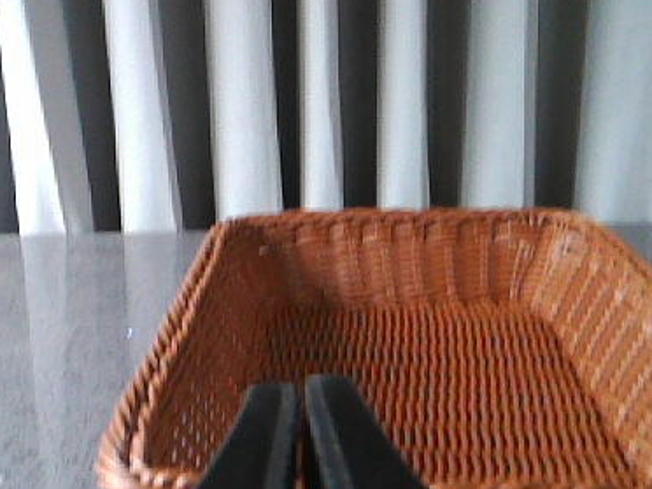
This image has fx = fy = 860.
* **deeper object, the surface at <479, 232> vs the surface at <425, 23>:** The surface at <425, 23>.
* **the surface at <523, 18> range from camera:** 72.5 cm.
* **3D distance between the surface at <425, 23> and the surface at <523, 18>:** 8.2 cm.
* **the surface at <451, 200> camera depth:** 81.1 cm.
